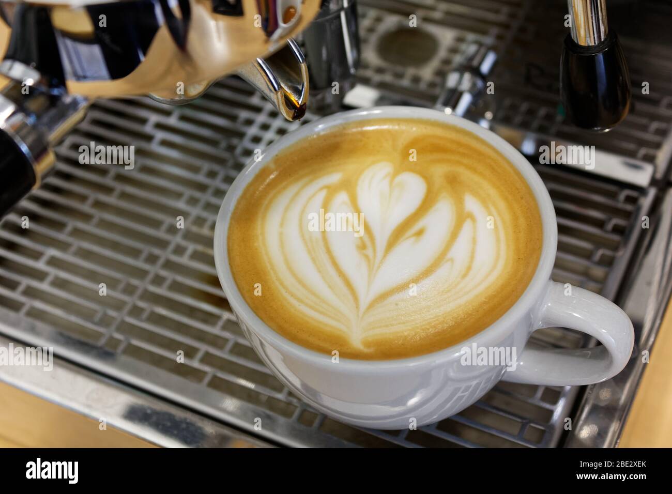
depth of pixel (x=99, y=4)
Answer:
Pixel (x=99, y=4) sits about 29.0 cm away.
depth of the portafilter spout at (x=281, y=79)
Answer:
The portafilter spout at (x=281, y=79) sits about 36.6 cm away.
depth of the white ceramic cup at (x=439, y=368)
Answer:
The white ceramic cup at (x=439, y=368) sits about 34.4 cm away.
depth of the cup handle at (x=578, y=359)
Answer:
The cup handle at (x=578, y=359) sits about 37.7 cm away.
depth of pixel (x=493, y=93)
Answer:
Pixel (x=493, y=93) sits about 48.1 cm away.
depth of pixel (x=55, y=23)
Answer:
Pixel (x=55, y=23) sits about 29.5 cm away.
